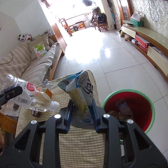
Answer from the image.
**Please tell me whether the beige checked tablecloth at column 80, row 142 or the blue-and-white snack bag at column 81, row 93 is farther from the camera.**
beige checked tablecloth

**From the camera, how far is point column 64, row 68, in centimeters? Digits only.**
144.1

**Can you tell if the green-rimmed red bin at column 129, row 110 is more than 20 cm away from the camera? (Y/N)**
Y

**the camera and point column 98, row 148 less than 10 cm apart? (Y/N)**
N

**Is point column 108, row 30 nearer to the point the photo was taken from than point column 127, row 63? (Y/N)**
N

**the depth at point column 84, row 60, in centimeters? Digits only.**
140.3

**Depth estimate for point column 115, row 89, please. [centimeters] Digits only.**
84.1

